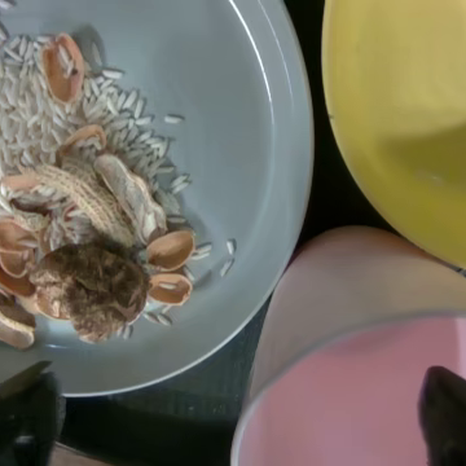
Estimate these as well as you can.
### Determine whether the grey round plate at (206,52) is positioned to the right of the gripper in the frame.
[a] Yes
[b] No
[b]

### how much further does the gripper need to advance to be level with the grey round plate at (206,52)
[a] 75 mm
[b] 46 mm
[a]

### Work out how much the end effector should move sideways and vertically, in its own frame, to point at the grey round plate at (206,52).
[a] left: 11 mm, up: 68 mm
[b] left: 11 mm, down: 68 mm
[a]

